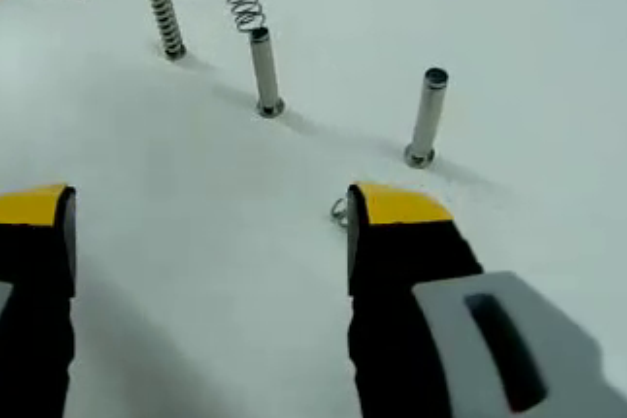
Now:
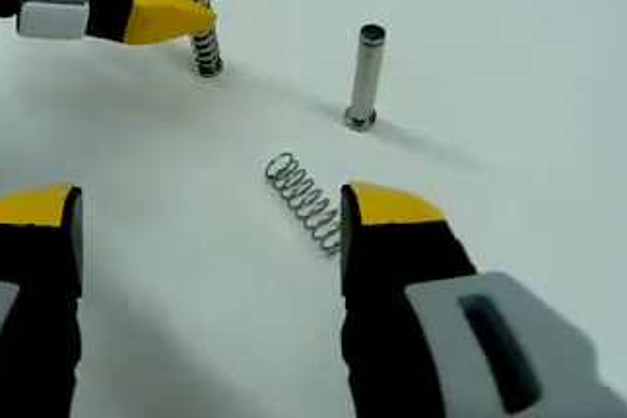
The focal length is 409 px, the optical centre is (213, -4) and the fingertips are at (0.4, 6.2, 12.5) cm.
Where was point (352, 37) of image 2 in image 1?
[414, 81]
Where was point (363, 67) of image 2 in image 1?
[426, 108]
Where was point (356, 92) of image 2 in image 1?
[417, 132]
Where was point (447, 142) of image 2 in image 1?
[500, 177]
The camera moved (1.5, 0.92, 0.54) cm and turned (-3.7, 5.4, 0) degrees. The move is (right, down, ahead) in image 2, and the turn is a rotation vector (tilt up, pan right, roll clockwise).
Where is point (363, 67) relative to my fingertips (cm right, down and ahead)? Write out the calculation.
In image 1: (426, 108)
Lens distortion: too large to triangulate
Depth by eye ≈ 17.1 cm
Right of the camera ≈ 6.7 cm
Down from the camera ≈ 3.1 cm
Offset = (right, down, depth) - fingertips = (6.7, 3.1, 17.1) - (0.4, 6.2, 12.5) = (6.3, -3.1, 4.6) cm
Between the fingers? no
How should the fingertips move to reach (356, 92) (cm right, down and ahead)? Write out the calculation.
In image 1: (417, 132)
Lens distortion: too large to triangulate
Depth by eye ≈ 18.2 cm
Right of the camera ≈ 6.8 cm
Down from the camera ≈ 4.6 cm
Offset = (right, down, depth) - fingertips = (6.8, 4.6, 18.2) - (0.4, 6.2, 12.5) = (6.4, -1.6, 5.7) cm
Between the fingers? no
